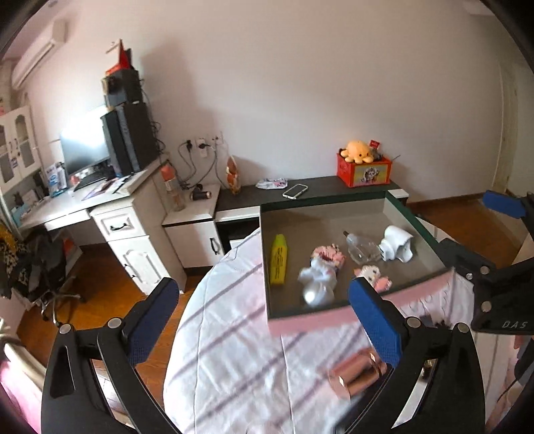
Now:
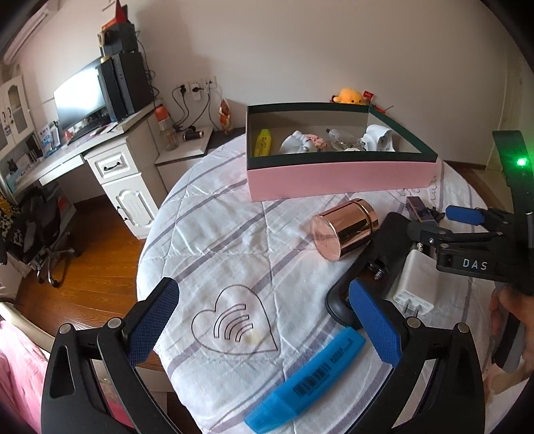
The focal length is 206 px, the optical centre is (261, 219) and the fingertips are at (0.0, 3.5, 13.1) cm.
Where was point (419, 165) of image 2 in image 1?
[433, 281]
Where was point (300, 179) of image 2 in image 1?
[317, 321]
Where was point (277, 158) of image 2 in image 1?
[296, 310]
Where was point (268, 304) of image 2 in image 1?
out of view
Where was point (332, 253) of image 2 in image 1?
[343, 392]
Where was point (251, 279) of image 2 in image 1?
[274, 417]
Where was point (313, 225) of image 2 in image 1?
[328, 369]
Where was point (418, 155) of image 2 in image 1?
[433, 274]
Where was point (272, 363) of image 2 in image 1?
out of view
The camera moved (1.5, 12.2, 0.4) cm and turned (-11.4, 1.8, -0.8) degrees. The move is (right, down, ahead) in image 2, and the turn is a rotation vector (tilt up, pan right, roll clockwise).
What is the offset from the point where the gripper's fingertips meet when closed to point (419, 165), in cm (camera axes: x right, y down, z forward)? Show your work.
In image 1: (433, 281)
Lens distortion: too large to triangulate
Depth by eye: about 21.8 cm
Right of the camera: about 22.1 cm
Down from the camera: about -7.6 cm
From the fingertips = (right, down, depth) - fingertips = (22.1, -7.6, 21.8) - (0.0, 3.5, 13.1) = (22.1, -11.1, 8.7) cm
Between the fingers? no
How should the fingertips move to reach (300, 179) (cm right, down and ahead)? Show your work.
In image 1: (317, 321)
Lens distortion: too large to triangulate
Depth by eye: about 23.0 cm
Right of the camera = (x - centre x) * depth / focal length = (300 - 261) * 23.0 / 206 = 4.4 cm
Down from the camera = (y - centre y) * depth / focal length = (179 - 219) * 23.0 / 206 = -4.5 cm
From the fingertips = (right, down, depth) - fingertips = (4.4, -4.5, 23.0) - (0.0, 3.5, 13.1) = (4.4, -8.0, 9.9) cm
Between the fingers? no
